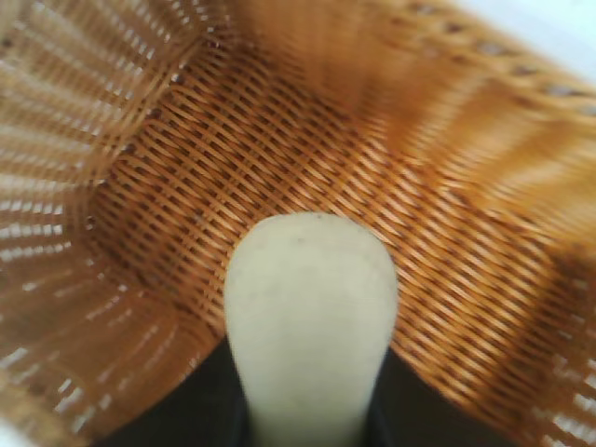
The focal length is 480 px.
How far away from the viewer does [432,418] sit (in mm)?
72

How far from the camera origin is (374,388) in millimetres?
80

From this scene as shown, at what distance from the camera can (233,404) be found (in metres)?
0.07

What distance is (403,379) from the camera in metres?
0.08

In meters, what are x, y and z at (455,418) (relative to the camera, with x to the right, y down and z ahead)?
(0.023, 0.031, 0.072)

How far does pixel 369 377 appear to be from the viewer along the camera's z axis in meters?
0.08

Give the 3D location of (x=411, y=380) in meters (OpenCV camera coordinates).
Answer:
(0.019, 0.029, 0.084)

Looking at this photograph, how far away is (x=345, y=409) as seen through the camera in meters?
0.08

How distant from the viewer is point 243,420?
0.238ft

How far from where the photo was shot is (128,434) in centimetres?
6.5

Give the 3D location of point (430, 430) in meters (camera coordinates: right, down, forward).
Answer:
(0.018, 0.031, 0.068)

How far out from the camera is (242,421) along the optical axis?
7.2 cm
